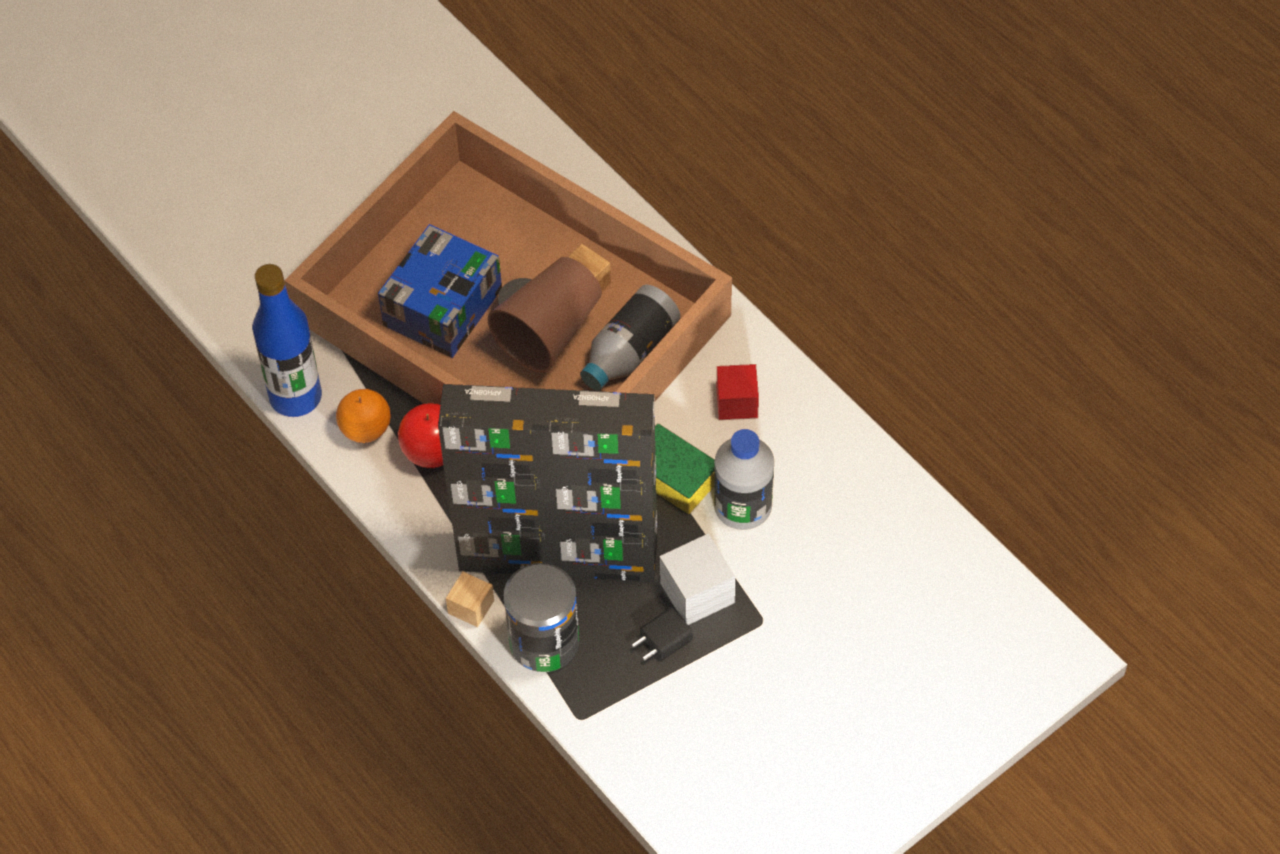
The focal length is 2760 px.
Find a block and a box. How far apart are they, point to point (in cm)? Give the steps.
Block: pixel (697, 579), depth ≈ 288.7 cm
Box: pixel (440, 290), depth ≈ 307.6 cm
Difference in the image plane ≈ 42.1 cm
Depth difference = 307.6 - 288.7 = 18.9 cm
Distance = √(difference in the image plane² + depth difference²) = √(42.1² + 18.9²) = 46.1 cm
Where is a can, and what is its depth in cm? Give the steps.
Position in the image: (541, 617)
Opposite edges: (506, 620), (576, 614)
Span in pixels = √((576 - 506)² + (620 - 614)²) = 70 px
Real span ≈ 7.3 cm
Depth = focal length × real span / span in pixels = 2760 × 7.3 / 70 = 287.8 cm
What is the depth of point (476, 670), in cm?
383.2
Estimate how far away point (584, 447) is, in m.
2.73
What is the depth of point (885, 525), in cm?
298.7
